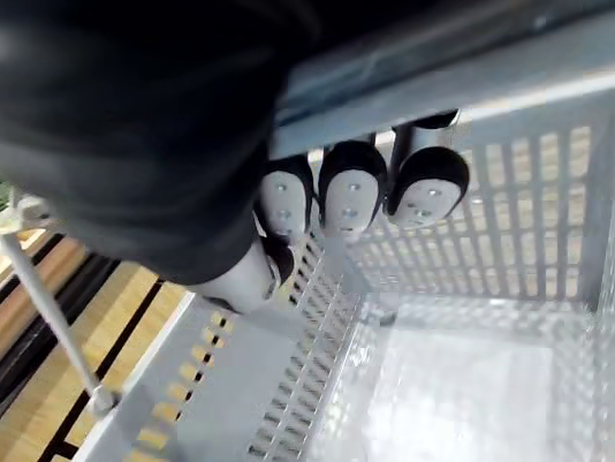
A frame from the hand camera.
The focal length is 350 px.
> Give me the direct distance from the basket handle located at (517,52) to the spot at (500,414). Answer in cm. No need to be exact.
32 cm
> what is distance between the spot at (343,287) and the spot at (367,411)
Answer in cm. No need to be exact.
12 cm
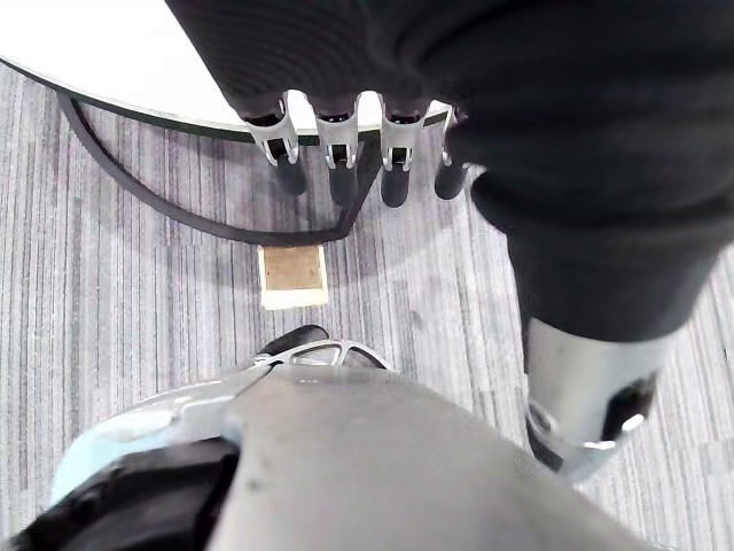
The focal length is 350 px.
> Give me the direct distance from the spot at (140,371) to the spot at (207,398). Answer in cm. No need to be exact.
51 cm
> what is distance between the spot at (623,486) and the spot at (99,262)
Answer in cm. No need to be exact.
94 cm
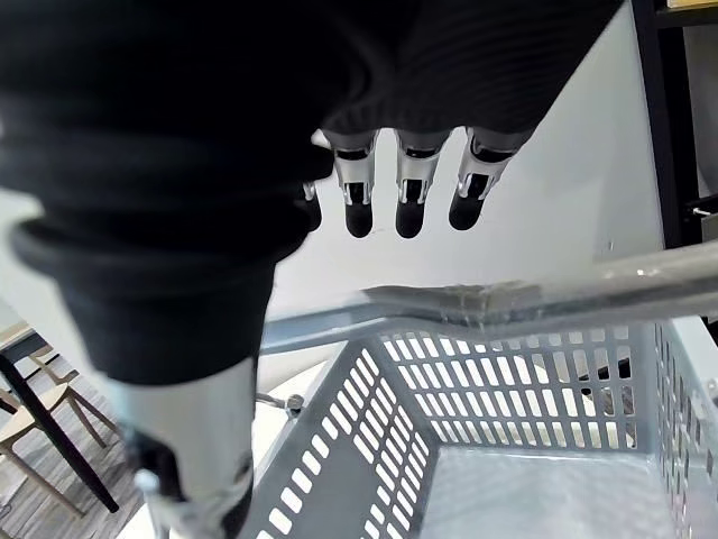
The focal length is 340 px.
> Give me the direct distance from the basket located at (539,473) to the spot at (600,209). Answer in cm. No need to be exact.
46 cm
> what is distance between the spot at (397,482) and the spot at (622,446)
Answer in cm. No need to be exact.
20 cm
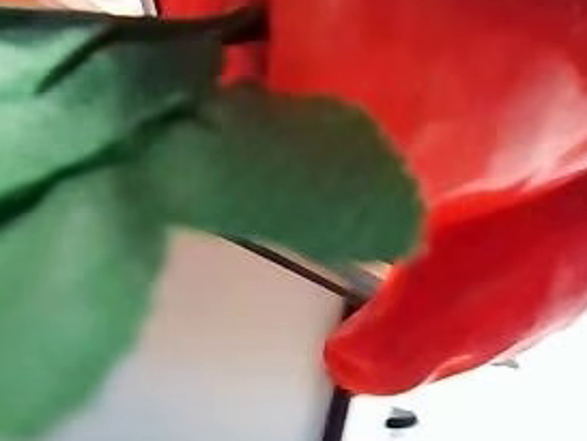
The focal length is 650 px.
> Give me the direct distance from the spot at (29,54) to the spot at (102,153). Answer in cm. No need to be exact.
2 cm
> what is distance between the spot at (482,325) and the spot at (20,222)
Answer in cm. No need to be exact.
11 cm
